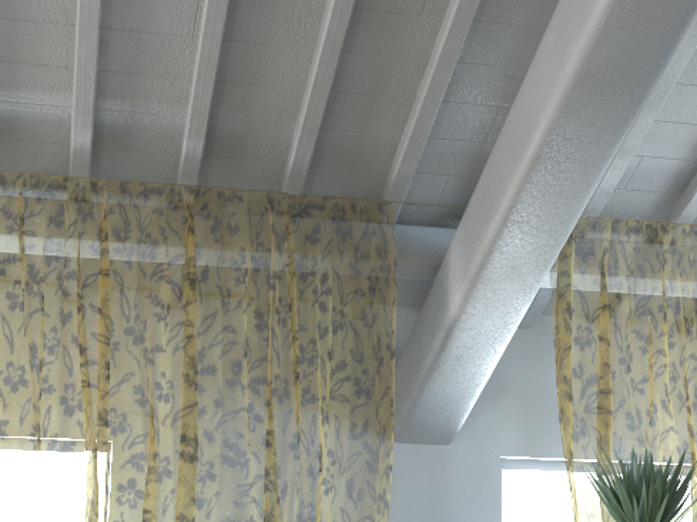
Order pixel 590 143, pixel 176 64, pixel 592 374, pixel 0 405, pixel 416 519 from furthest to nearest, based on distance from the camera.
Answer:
pixel 592 374 → pixel 0 405 → pixel 416 519 → pixel 176 64 → pixel 590 143

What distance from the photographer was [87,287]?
10798mm

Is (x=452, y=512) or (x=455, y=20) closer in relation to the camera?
(x=455, y=20)

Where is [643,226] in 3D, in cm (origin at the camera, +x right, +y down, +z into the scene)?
(265, -31, 1154)

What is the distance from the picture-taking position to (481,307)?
5.01 m

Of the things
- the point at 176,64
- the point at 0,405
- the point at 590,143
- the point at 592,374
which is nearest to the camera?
the point at 590,143

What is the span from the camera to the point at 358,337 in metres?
11.1

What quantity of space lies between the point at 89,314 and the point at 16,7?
21.5 feet

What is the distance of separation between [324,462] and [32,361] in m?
2.47

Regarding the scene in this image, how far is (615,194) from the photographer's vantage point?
5.44 m

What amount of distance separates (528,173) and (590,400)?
733cm

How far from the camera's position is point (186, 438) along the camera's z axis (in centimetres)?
1482

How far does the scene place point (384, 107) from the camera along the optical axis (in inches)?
193

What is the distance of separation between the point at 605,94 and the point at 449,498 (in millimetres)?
2407

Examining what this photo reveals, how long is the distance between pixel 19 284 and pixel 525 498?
599 centimetres

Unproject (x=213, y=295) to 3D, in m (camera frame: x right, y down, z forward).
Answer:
(-1.18, 0.31, 11.01)

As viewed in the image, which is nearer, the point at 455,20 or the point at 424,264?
the point at 455,20

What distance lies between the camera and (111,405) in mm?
10502

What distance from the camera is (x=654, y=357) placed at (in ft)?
37.9

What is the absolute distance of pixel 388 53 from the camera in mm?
4687

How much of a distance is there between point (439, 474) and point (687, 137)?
1.88 meters

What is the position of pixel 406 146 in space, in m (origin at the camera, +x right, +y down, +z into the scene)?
(0.23, -0.45, 5.00)

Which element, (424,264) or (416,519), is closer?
(424,264)
